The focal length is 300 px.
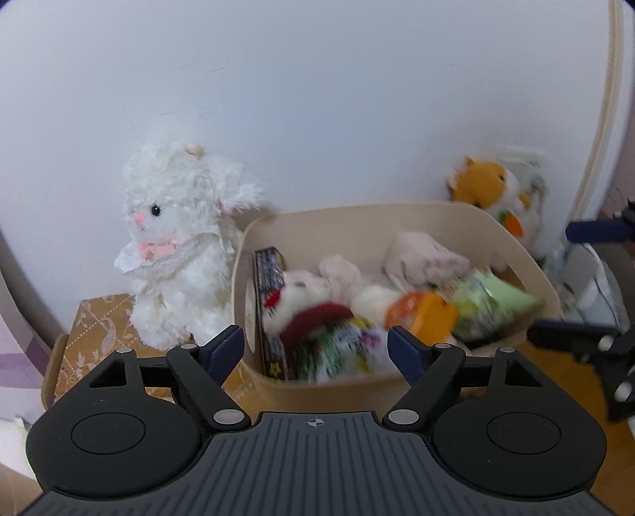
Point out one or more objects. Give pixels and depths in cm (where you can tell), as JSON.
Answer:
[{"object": "toy-filled bin", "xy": [397, 222], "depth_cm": 35.3}, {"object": "beige plastic bin", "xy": [357, 222], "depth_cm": 34.6}, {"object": "red band", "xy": [316, 320]}]

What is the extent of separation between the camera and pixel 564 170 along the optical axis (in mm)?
440

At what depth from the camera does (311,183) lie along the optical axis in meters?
0.363

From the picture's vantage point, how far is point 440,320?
0.233m

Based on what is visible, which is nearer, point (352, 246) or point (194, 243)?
point (194, 243)

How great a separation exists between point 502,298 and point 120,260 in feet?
1.255

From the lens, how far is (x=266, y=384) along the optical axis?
6.92 inches

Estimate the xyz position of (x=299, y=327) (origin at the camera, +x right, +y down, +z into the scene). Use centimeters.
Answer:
(-1.6, 5.1, 23.4)

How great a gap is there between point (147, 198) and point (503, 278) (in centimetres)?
38.7

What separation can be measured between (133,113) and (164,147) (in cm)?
9.0

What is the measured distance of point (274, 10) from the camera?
0.219m

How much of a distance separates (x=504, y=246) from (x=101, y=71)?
1.648 feet

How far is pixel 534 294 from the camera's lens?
253mm

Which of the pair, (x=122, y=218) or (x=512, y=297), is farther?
(x=122, y=218)

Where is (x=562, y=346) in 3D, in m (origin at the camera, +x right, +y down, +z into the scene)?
(0.118, 0.041, 0.105)

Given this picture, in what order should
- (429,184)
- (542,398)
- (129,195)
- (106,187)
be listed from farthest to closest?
(429,184), (106,187), (129,195), (542,398)

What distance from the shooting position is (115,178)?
0.941ft

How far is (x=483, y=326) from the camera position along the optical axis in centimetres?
23.6
